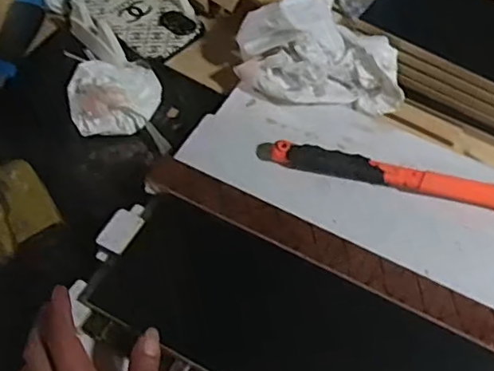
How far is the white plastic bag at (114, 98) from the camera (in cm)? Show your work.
Endpoints: (67, 96), (162, 96)
Physical span ≈ 9.8 cm
Apparent span = 162 - 67 = 95 px
Focal length ≈ 590 px
Distance = focal length · physical span / apparent span = 590 · 9.8 / 95 = 60.9 cm
